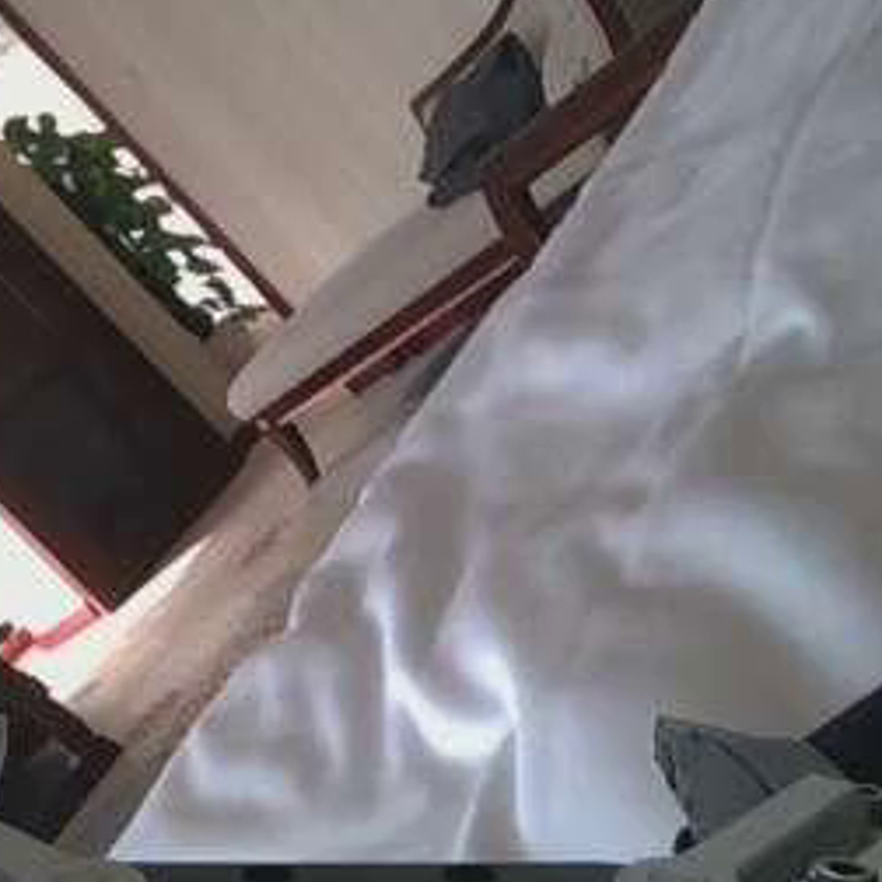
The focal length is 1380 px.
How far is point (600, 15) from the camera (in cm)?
285.3
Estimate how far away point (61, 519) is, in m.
4.89
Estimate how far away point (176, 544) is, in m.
5.06
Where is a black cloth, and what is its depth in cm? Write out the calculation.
Location: (488, 103)
Opposite edges: (424, 180), (530, 54)
Apparent size = sqrt((530 - 424)^2 + (180 - 54)^2) = 165 px
True size ≈ 40.8 cm
Distance from the camera = focal length * true size / apparent size = 1380 * 40.8 / 165 = 341.2 cm
